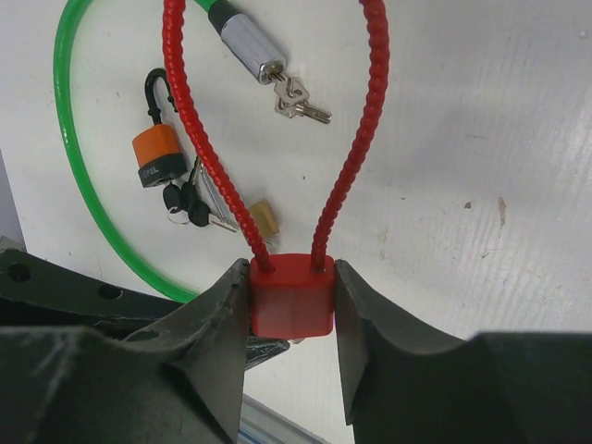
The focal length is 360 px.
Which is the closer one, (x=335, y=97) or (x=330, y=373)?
(x=335, y=97)

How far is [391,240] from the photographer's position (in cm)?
22.4

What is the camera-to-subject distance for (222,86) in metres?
0.257

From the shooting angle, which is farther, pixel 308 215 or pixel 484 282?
pixel 308 215

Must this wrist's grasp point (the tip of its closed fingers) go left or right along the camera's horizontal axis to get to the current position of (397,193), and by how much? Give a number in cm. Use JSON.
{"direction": "right", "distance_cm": 6.0}

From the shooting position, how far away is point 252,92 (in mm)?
245

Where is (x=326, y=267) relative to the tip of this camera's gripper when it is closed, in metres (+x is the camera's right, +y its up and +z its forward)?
(0.012, 0.001, -0.011)

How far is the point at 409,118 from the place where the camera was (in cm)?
19.6

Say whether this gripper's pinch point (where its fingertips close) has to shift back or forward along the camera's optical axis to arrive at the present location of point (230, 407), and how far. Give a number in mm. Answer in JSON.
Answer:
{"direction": "back", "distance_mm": 56}

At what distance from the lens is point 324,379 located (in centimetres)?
29.1

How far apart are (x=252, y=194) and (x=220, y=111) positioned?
0.065 metres

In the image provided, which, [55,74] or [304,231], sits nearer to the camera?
[304,231]

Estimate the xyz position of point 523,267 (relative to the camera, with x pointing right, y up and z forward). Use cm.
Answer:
(11.9, -2.3, 18.8)

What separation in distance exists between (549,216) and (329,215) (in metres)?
0.124

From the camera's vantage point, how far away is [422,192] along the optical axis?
8.05 inches

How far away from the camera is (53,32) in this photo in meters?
0.347

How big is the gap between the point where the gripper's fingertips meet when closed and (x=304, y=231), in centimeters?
10.9

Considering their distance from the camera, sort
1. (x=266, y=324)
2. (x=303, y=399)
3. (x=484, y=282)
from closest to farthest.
1. (x=266, y=324)
2. (x=484, y=282)
3. (x=303, y=399)

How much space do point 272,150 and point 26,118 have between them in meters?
0.363

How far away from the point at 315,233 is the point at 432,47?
121mm

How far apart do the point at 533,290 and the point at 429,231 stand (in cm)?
6.1

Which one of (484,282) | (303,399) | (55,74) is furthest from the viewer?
(55,74)

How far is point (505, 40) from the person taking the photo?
0.535ft

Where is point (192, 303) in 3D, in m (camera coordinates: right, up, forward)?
(-0.028, -0.021, 0.095)

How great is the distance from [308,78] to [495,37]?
0.332 feet

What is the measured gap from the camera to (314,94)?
8.70 inches

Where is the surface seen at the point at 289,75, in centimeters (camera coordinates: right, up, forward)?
(-0.5, 9.4, 22.6)
